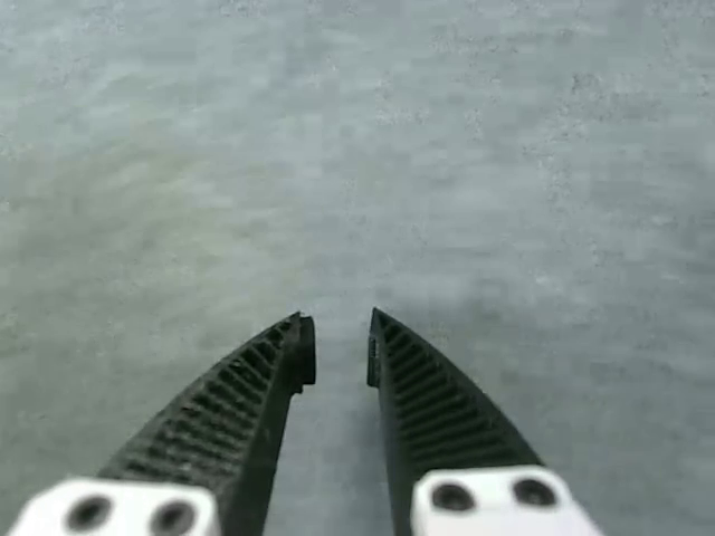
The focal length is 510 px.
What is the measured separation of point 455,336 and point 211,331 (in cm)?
7.5

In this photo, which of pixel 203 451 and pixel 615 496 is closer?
pixel 203 451

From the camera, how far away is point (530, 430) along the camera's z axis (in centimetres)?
13.9

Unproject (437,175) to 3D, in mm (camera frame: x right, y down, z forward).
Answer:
(28, -27, 165)

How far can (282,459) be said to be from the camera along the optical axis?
0.476 feet

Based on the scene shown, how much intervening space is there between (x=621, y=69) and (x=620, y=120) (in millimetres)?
19

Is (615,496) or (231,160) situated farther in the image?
(231,160)

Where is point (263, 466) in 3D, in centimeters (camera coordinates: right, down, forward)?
(-1.6, 3.8, 9.4)

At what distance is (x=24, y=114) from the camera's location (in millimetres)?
196

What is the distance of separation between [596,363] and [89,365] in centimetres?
15.3

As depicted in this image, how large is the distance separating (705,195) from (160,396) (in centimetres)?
17.5

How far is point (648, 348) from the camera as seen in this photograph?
0.462 feet

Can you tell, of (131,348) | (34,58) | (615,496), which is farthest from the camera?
(34,58)

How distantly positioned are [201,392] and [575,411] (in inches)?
3.93

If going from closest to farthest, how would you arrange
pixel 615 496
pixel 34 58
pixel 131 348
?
pixel 615 496 < pixel 131 348 < pixel 34 58

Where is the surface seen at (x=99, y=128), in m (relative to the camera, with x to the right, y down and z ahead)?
(-0.093, -0.048, 0.189)

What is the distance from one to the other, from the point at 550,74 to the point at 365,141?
66mm

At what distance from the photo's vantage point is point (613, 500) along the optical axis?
13.1cm

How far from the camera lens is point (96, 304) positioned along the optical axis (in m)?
0.169

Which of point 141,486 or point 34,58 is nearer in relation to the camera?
point 141,486

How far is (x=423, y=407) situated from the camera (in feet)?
0.322

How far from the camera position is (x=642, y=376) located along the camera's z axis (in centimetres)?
13.9

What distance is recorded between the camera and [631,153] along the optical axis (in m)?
0.159
